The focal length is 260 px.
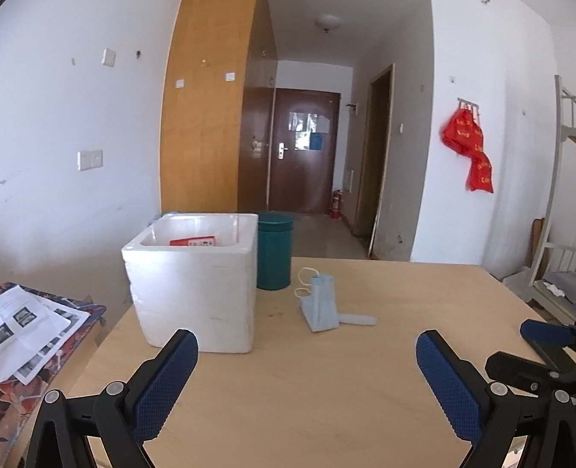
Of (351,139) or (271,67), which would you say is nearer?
(271,67)

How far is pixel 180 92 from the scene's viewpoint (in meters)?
1.526

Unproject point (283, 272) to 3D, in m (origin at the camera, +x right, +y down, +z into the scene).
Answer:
(-0.009, 0.078, 0.533)

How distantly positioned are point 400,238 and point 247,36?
1896 mm

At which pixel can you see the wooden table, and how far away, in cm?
(305, 386), 29.7 cm

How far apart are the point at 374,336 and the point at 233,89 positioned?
168.1 centimetres

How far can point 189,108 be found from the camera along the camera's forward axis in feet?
5.139

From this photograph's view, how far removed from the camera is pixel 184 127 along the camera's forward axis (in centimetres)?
160.7

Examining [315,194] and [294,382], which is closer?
[294,382]

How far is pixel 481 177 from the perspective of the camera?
147.7 cm

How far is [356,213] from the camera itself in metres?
3.279

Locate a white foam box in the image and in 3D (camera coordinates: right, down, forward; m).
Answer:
(195, 289), at (-0.115, 0.067, 0.309)

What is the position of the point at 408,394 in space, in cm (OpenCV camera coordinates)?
(15.6, 20.9, 27.4)

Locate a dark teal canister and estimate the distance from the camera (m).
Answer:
(273, 251), 0.510 m

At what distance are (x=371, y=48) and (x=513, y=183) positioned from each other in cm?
236.9

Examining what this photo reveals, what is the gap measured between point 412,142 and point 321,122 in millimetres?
2350

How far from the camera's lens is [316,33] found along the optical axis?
2.469 meters

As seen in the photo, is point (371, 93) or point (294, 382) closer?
point (294, 382)

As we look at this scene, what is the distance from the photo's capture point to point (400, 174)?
6.615ft

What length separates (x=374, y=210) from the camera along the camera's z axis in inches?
121.11
